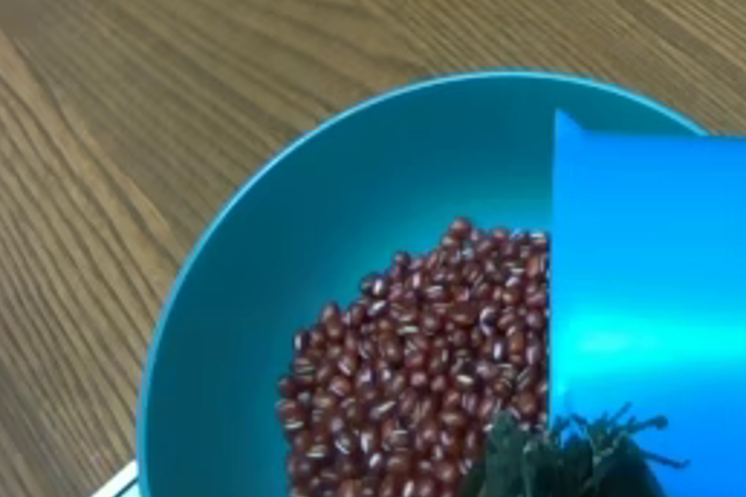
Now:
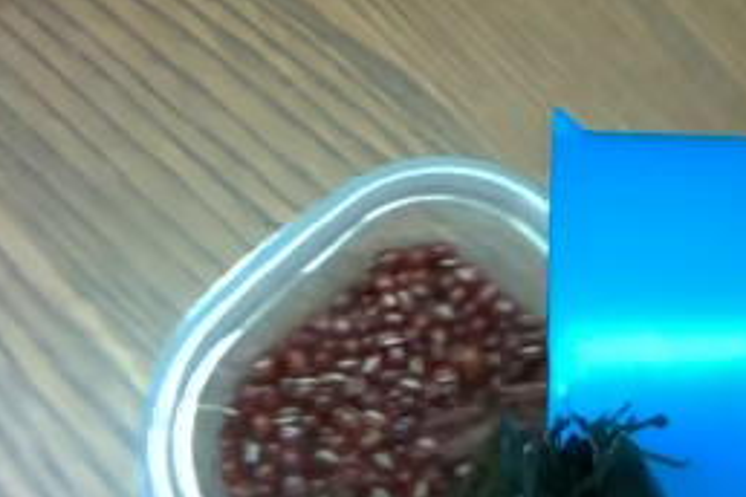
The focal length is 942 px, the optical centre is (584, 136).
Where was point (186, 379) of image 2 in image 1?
out of view
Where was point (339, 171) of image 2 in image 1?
out of view
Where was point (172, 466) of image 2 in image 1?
out of view
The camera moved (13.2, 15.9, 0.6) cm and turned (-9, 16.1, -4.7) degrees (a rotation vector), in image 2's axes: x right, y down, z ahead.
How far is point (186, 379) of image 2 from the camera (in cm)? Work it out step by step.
In image 1: out of view, so can't triangulate
Depth ≈ 20.1 cm
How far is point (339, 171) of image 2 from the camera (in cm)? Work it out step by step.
In image 1: out of view, so can't triangulate
Depth ≈ 29.7 cm
